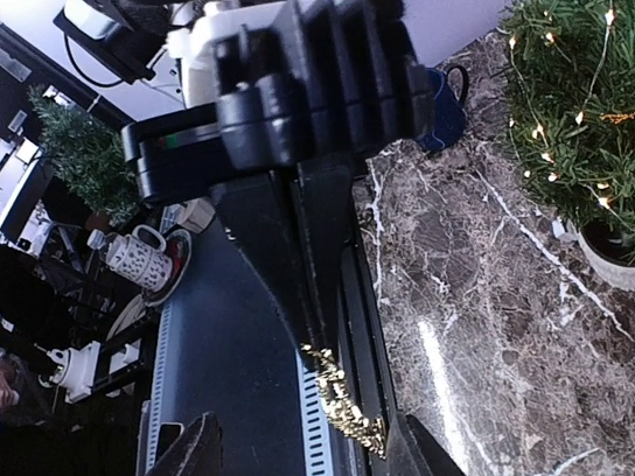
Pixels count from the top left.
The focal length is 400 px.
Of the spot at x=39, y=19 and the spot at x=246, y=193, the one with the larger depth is the spot at x=39, y=19.
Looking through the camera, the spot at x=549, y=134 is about 0.181 m away.
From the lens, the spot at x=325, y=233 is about 0.132 m away.
